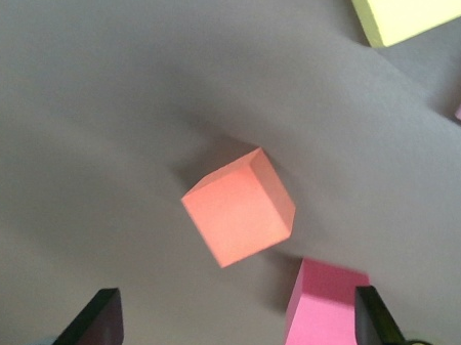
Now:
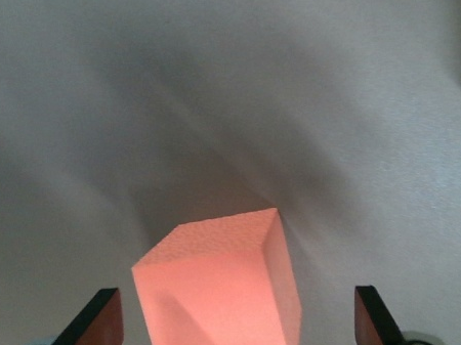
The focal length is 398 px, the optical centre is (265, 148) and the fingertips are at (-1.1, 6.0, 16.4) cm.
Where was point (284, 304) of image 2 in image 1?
[275, 196]
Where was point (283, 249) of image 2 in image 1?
[270, 170]
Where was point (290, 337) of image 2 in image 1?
[282, 212]
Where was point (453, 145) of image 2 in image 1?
[356, 76]
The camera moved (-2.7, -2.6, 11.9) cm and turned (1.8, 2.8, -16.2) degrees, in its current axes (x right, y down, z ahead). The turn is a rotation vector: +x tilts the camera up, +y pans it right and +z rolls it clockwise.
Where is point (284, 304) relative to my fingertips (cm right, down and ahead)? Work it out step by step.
Match in image 1: (275, 196)
Lens distortion: small
Without the rotation = (275, 196) rotated by (-1.8, -2.8, 16.2) degrees = (240, 207)
Parallax in y = 207 − 304 = -97 px
Pixels from centre = 207 − 148 = 59 px
Depth = (focal length × move down − pixels from centre × move ahead) ÷ parallax = (398 × (-2.6) − 59 × 11.9) ÷ (-97) = (-1034.8 − 702.1) ÷ (-97) = -1736.9 ÷ (-97) = 17.9 cm
Right of the camera = (x − centre x) × depth ÷ focal length = (284 − 265) × 17.9 ÷ 398 = 0.9 cm
Down from the camera = (y − centre y) × depth ÷ focal length = (304 − 148) × 17.9 ÷ 398 = 7.0 cm
From the fingertips = (right, down, depth) − fingertips = (0.9, 7.0, 17.9) − (-1.1, 6.0, 16.4) = (2.0, 1.0, 1.5) cm
Between the fingers? maybe
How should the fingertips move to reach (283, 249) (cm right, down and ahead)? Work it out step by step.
Match in image 1: (270, 170)
Lens distortion: small
Without the rotation = (270, 170) rotated by (-1.8, -2.8, 16.2) degrees = (243, 180)
Parallax in y = 180 − 249 = -69 px
Pixels from centre = 180 − 148 = 32 px
Depth = (focal length × move down − pixels from centre × move ahead) ÷ parallax = (398 × (-2.6) − 32 × 11.9) ÷ (-69) = (-1034.8 − 380.8) ÷ (-69) = -1415.6 ÷ (-69) = 20.5 cm
Right of the camera = (x − centre x) × depth ÷ focal length = (283 − 265) × 20.5 ÷ 398 = 0.9 cm
Down from the camera = (y − centre y) × depth ÷ focal length = (249 − 148) × 20.5 ÷ 398 = 5.2 cm
From the fingertips = (right, down, depth) − fingertips = (0.9, 5.2, 20.5) − (-1.1, 6.0, 16.4) = (2.0, -0.8, 4.1) cm
Between the fingers? no
